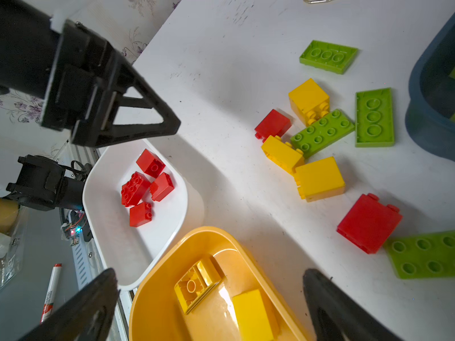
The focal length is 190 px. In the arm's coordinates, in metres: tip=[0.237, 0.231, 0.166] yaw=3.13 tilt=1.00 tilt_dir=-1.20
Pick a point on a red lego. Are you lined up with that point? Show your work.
Red lego: pixel (367, 226)
Where the gripper would land, going straight down: (260, 270)
Offset right in the picture ≈ 0.090 m
Offset up in the picture ≈ 0.032 m
Picture right, in the arm's axes = (cos(yaw), sin(yaw)) = (cos(3.13), sin(3.13)) = (-1.000, 0.012)
Picture up, in the arm's axes = (-sin(yaw), cos(yaw)) = (-0.012, -1.000)
Move = offset right × picture right + offset up × picture up = 0.090 × (-1.000, 0.012) + 0.032 × (-0.012, -1.000) = (-0.090, -0.031) m
Target = tip + move = (0.237, 0.231) + (-0.090, -0.031) = (0.147, 0.200) m
Distance to move = √((-0.090)² + (-0.031)²) = 0.095 m
Lined up (within 0.02 m)? 0.095 ≥ 0.02, so no
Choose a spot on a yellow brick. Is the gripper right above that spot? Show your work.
Yellow brick: pixel (310, 100)
Where the gripper would land, going straight down: (260, 270)
Offset right in the picture ≈ 0.074 m
Offset up in the picture ≈ 0.175 m
Picture right, in the arm's axes = (cos(yaw), sin(yaw)) = (cos(3.13), sin(3.13)) = (-1.000, 0.012)
Picture up, in the arm's axes = (-sin(yaw), cos(yaw)) = (-0.012, -1.000)
Move = offset right × picture right + offset up × picture up = 0.074 × (-1.000, 0.012) + 0.175 × (-0.012, -1.000) = (-0.076, -0.174) m
Target = tip + move = (0.237, 0.231) + (-0.076, -0.174) = (0.161, 0.057) m
Distance to move = √((-0.076)² + (-0.174)²) = 0.190 m
Lined up (within 0.02 m)? 0.190 ≥ 0.02, so no
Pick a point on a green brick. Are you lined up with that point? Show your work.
Green brick: pixel (334, 126)
Where the gripper would land, going straight down: (260, 270)
Offset right in the picture ≈ 0.093 m
Offset up in the picture ≈ 0.145 m
Picture right, in the arm's axes = (cos(yaw), sin(yaw)) = (cos(3.13), sin(3.13)) = (-1.000, 0.012)
Picture up, in the arm's axes = (-sin(yaw), cos(yaw)) = (-0.012, -1.000)
Move = offset right × picture right + offset up × picture up = 0.093 × (-1.000, 0.012) + 0.145 × (-0.012, -1.000) = (-0.095, -0.144) m
Target = tip + move = (0.237, 0.231) + (-0.095, -0.144) = (0.142, 0.087) m
Distance to move = √((-0.095)² + (-0.144)²) = 0.173 m
Lined up (within 0.02 m)? 0.173 ≥ 0.02, so no
